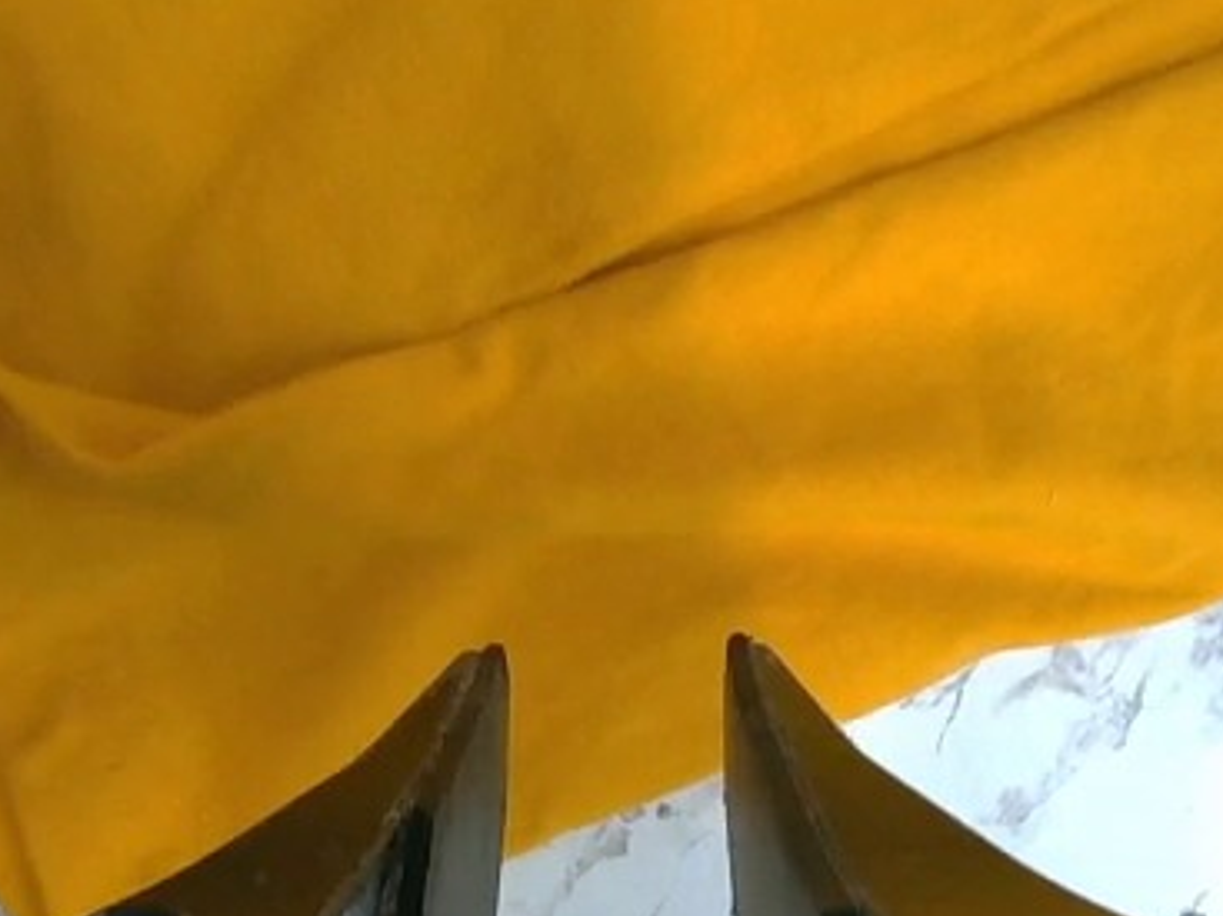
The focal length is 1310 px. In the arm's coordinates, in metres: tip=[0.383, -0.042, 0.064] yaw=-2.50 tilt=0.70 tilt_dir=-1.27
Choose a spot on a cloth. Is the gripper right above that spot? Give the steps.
Cloth: at (268, 208)
Where the gripper would land: (529, 567)
Offset right in the image ≈ -0.034 m
Offset up in the image ≈ 0.053 m
Image right, in the arm's axes = (cos(yaw), sin(yaw)) = (cos(-2.50), sin(-2.50)) = (-0.801, -0.598)
Image up, in the arm's axes = (-sin(yaw), cos(yaw)) = (0.598, -0.801)
Move = offset right × image right + offset up × image up = -0.034 × (-0.801, -0.598) + 0.053 × (0.598, -0.801) = (0.059, -0.022) m
Goal = tip + move = (0.383, -0.042) + (0.059, -0.022) = (0.442, -0.064) m
Length of the move = √(0.059² + (-0.022)²) = 0.063 m
Lined up (within 0.02 m)? 0.063 ≥ 0.02, so no
